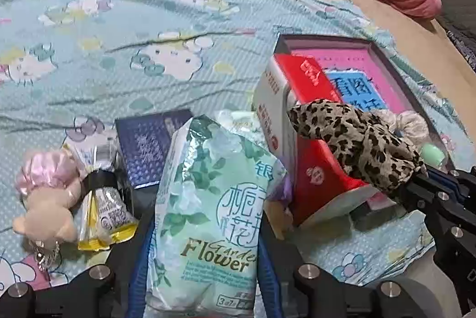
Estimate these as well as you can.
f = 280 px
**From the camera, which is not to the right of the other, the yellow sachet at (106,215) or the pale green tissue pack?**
The yellow sachet

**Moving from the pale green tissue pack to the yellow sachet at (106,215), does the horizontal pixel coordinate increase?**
No

